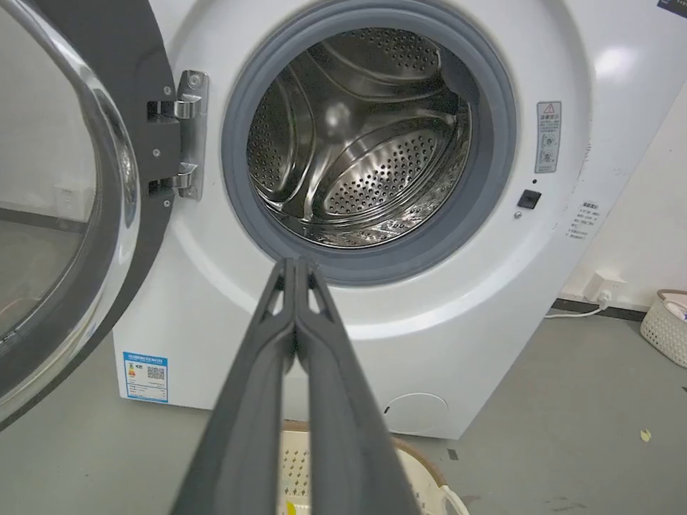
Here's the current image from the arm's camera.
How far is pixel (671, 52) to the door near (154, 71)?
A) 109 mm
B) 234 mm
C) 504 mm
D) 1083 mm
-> C) 504 mm
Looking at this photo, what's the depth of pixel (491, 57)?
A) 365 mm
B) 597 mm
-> A) 365 mm
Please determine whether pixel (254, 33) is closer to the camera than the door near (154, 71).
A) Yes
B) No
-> B) No
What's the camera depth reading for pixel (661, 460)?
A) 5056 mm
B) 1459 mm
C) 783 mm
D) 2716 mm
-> C) 783 mm
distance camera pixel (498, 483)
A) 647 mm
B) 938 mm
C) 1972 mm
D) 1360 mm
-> A) 647 mm
